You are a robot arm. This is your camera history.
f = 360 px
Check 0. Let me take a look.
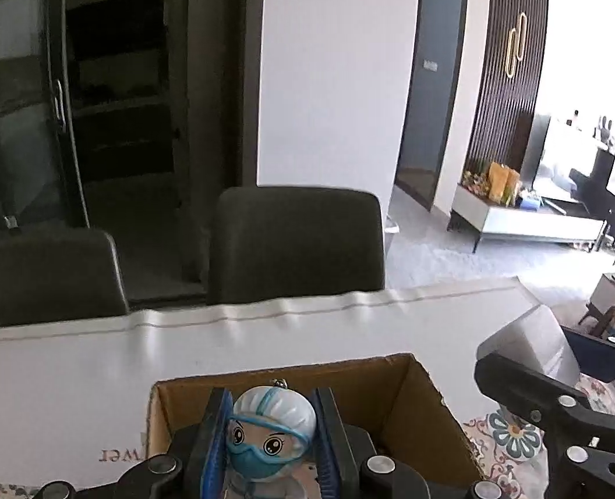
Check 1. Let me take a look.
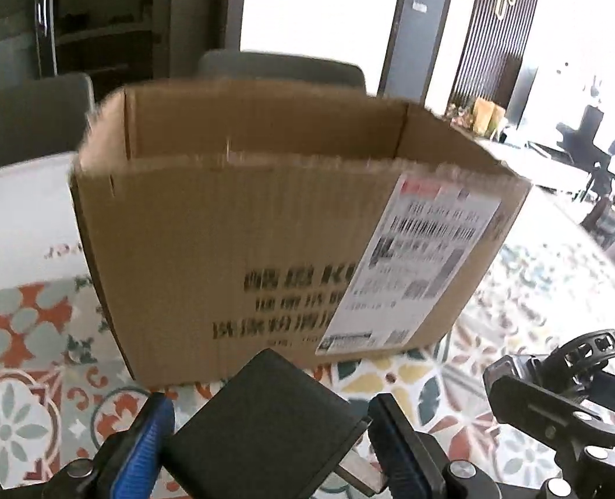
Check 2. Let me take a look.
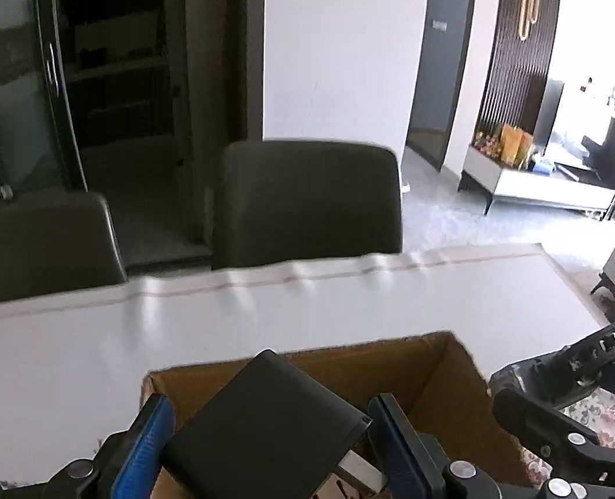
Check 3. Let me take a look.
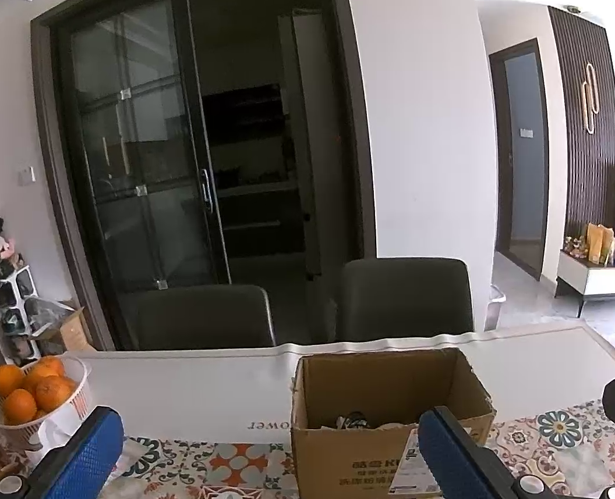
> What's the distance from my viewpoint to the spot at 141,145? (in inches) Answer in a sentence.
The depth is 62.7 in.
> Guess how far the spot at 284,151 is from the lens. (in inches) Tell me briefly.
About 133.6 in from the camera.
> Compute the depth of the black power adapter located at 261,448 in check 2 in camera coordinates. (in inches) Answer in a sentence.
The black power adapter located at 261,448 in check 2 sits about 3.3 in away.
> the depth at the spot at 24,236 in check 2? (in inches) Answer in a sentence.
I'd estimate 17.9 in.
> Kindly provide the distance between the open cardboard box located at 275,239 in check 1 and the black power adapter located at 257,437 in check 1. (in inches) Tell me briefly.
3.4 in or so.
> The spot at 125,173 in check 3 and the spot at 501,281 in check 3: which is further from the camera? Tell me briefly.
The spot at 501,281 in check 3, by depth.
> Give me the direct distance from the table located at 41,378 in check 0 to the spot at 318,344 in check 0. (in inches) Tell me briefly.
Close to 16.9 in.
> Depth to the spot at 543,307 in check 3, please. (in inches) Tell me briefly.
91.6 in.
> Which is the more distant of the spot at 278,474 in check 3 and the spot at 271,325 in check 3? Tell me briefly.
Looks like the spot at 271,325 in check 3.
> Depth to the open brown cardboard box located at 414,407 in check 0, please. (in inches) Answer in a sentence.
It's roughly 12.0 in from the lens.
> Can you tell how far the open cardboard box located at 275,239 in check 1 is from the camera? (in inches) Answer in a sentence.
The open cardboard box located at 275,239 in check 1 sits about 6.1 in away.
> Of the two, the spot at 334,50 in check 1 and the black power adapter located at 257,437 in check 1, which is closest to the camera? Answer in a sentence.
Pretty sure it's the black power adapter located at 257,437 in check 1.
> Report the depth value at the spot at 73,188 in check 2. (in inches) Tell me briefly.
48.4 in or so.
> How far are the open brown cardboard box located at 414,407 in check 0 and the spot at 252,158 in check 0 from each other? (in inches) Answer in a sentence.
I get 46.1 in.
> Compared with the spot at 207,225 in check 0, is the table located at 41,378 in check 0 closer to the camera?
Yes.
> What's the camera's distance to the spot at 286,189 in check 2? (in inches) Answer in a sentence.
That's 26.9 in.
